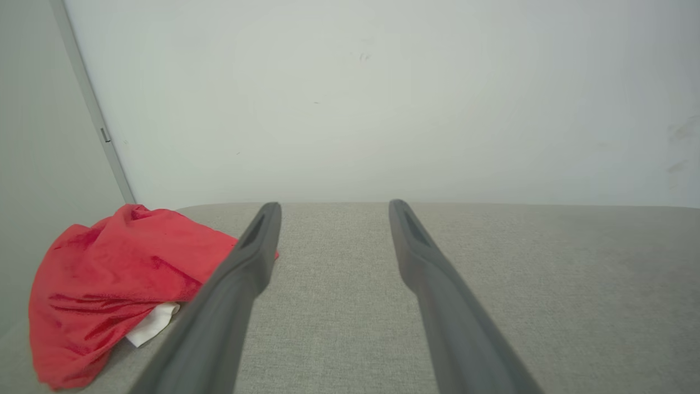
closer one? pixel column 158, row 142 / the garment at column 115, row 281
Answer: garment at column 115, row 281
closer one? pixel column 395, row 19 / the grey vertical strip at column 93, row 109
Answer: pixel column 395, row 19
closer one? pixel column 261, row 144 / pixel column 620, row 217
Answer: pixel column 620, row 217
closer one? pixel column 246, row 159 / pixel column 101, row 315
Answer: pixel column 101, row 315
